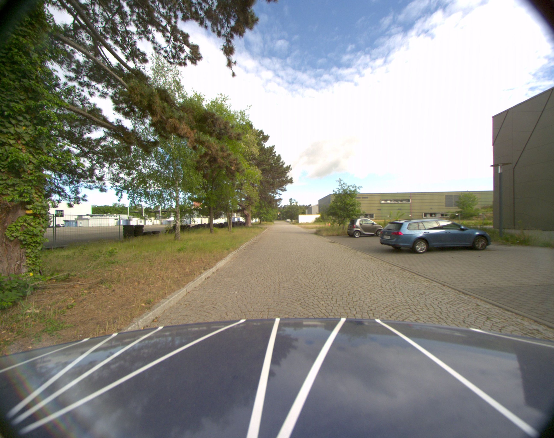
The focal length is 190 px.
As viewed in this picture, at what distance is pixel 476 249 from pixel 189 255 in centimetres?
1197

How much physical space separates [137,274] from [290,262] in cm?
487

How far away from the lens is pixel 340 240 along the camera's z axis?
15.2 meters

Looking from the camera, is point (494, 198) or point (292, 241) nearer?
point (292, 241)

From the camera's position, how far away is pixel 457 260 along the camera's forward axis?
7388 millimetres

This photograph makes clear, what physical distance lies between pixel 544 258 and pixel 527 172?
1300cm

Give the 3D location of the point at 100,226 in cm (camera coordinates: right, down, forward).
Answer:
(-1193, 38, 1310)

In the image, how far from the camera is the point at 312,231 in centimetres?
2600

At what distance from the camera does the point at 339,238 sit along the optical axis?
1646 centimetres

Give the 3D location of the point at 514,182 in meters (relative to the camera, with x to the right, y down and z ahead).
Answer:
(19.03, -3.12, 15.64)

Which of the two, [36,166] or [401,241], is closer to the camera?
[36,166]

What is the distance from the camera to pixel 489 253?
827 centimetres

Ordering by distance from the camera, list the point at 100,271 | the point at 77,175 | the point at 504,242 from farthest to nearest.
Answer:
the point at 504,242 → the point at 100,271 → the point at 77,175

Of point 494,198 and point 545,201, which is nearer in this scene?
point 545,201

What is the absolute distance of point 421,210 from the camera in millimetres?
70312

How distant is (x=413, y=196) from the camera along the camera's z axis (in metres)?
70.4

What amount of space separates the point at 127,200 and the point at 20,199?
8.53 meters

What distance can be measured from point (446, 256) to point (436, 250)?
0.39m

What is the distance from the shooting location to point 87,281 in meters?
4.30

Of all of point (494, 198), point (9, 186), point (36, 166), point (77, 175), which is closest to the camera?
point (9, 186)

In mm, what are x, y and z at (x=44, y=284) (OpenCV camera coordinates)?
(-4365, 1179, 3639)

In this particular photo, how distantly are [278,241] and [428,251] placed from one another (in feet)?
29.4

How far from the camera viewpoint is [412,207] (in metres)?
70.4
